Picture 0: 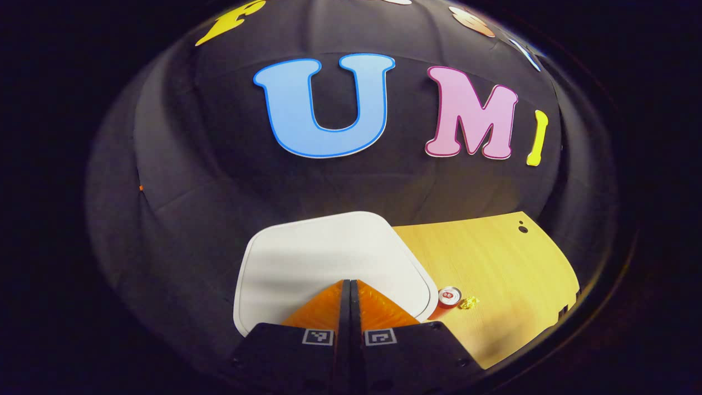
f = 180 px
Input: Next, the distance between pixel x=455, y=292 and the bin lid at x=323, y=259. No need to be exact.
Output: approx. 31 cm
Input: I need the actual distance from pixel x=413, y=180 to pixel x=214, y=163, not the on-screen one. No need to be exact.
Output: approx. 64 cm
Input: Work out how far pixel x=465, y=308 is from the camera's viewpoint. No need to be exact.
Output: approx. 33 cm
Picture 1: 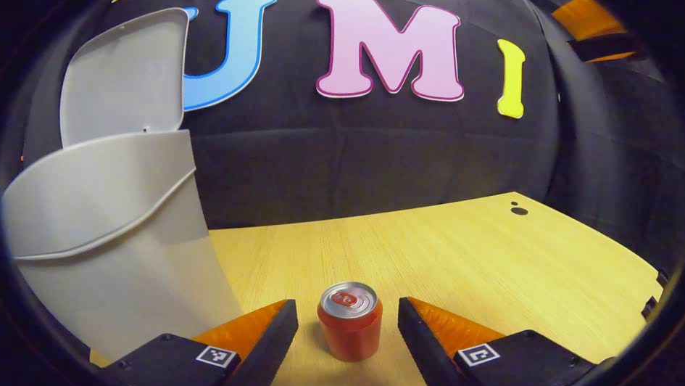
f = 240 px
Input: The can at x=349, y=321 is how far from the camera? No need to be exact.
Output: approx. 17 cm
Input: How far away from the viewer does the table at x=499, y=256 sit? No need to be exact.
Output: approx. 40 cm
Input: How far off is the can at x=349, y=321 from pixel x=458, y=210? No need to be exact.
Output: approx. 55 cm
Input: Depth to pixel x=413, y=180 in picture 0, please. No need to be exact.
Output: approx. 52 cm
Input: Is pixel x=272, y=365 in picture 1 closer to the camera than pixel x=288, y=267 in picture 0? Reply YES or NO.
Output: YES
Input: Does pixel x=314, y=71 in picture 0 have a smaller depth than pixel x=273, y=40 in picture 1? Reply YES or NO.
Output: YES
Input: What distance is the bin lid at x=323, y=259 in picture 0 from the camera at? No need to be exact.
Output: approx. 21 cm
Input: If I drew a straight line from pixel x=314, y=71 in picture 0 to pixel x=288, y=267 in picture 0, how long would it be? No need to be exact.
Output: approx. 44 cm
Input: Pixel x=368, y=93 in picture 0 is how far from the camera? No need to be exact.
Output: approx. 35 cm
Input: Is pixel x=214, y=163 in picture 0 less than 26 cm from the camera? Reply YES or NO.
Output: NO
